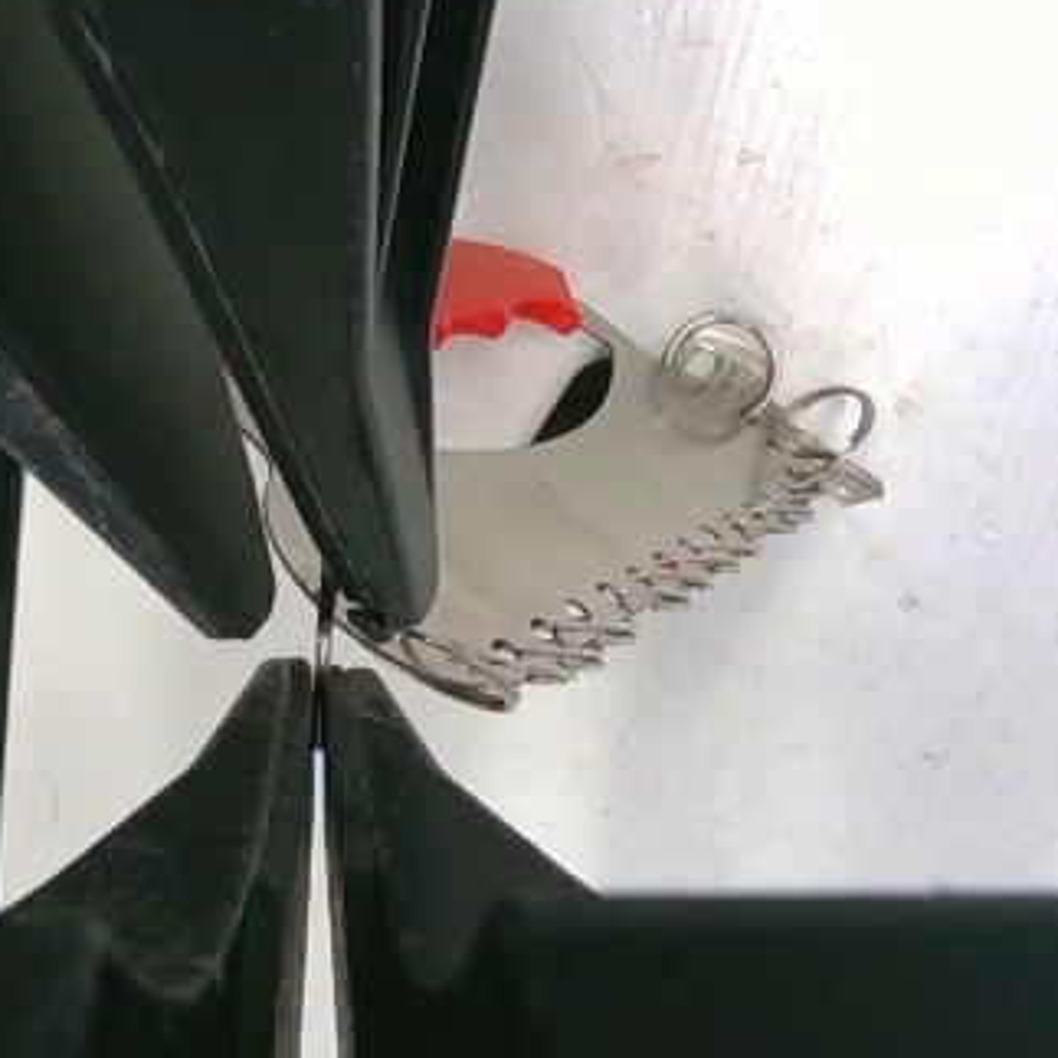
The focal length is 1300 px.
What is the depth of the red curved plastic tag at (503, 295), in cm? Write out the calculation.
True size ≈ 1.7 cm
Edge pixels: (499, 246), (507, 327)
Apparent size = √((507 - 499)² + (327 - 246)²) = 81 px
Distance from the camera = focal length · true size / apparent size = 1300 · 1.7 / 81 = 27.3 cm
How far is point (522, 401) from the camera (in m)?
0.285
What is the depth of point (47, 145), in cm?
9.9
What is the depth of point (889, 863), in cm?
30.3
